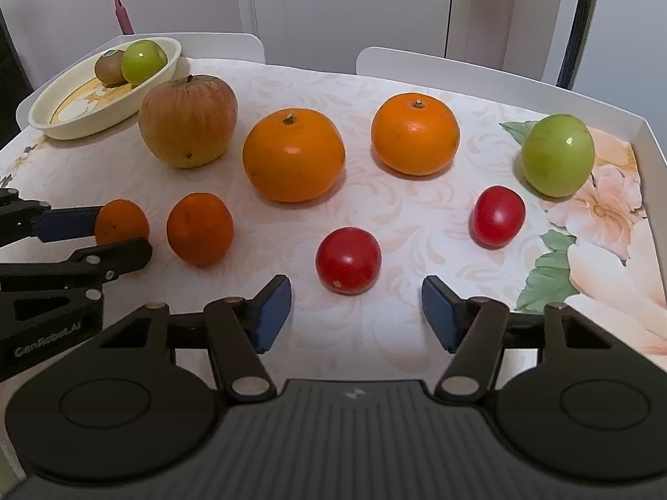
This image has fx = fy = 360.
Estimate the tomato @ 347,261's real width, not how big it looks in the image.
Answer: 3.1 centimeters
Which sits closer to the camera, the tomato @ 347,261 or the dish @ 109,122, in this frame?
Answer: the tomato
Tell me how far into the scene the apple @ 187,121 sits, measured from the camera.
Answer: 20.4 centimeters
